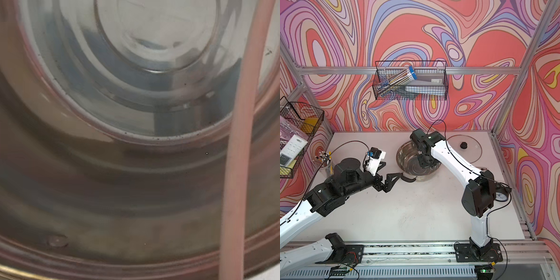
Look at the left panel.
Looking at the point at column 144, row 255 and the point at column 47, row 92, the one further back is the point at column 47, row 92.
The point at column 60, row 64 lies at roughly 25 cm from the camera.
From where the picture was taken, the point at column 59, row 164 is about 21 cm away.
The Euclidean distance from the point at column 47, row 92 to the point at column 60, row 64 measures 2 cm.
Seen from the camera, the point at column 157, row 92 lies at a depth of 25 cm.
The distance separating the point at column 167, row 144 and the point at column 59, row 164 is roughly 7 cm.
The point at column 60, row 42 and the point at column 144, row 255 sit about 16 cm from each other.
Along the camera's viewing axis, the point at column 60, row 42 is 25 cm out.
